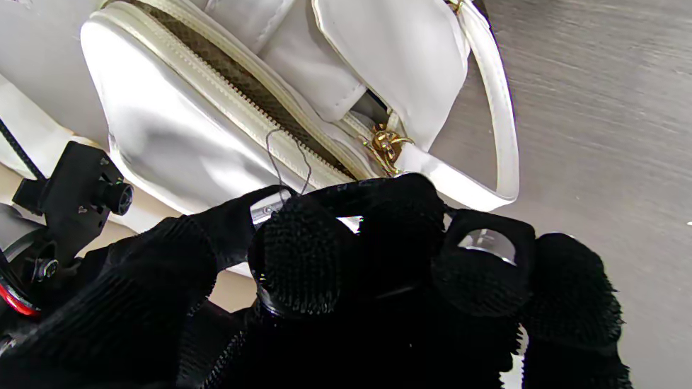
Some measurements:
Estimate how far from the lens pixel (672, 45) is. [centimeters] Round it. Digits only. 15
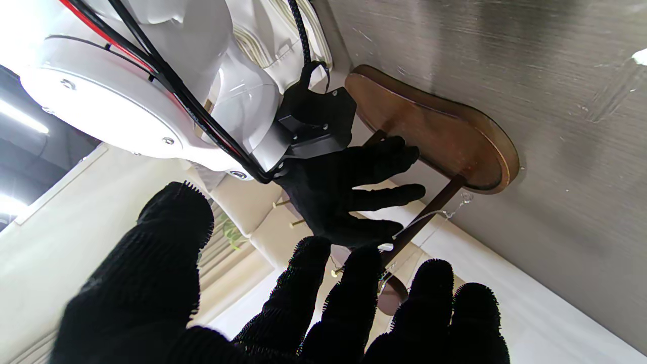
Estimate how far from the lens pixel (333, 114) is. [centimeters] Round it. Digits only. 18
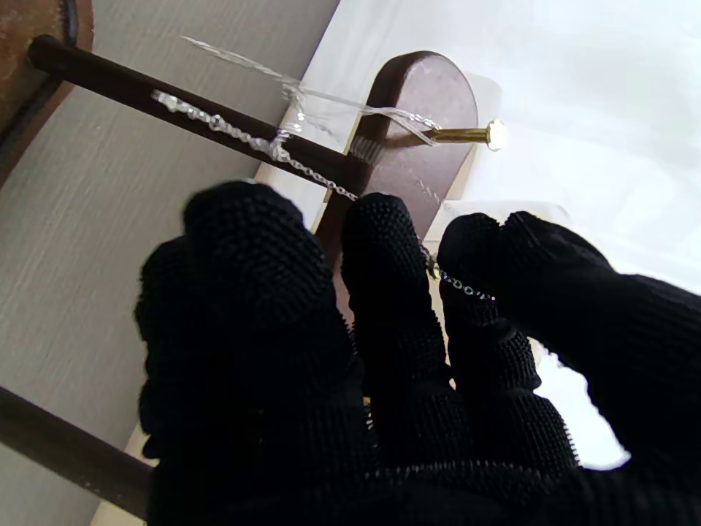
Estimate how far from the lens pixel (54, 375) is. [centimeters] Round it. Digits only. 27
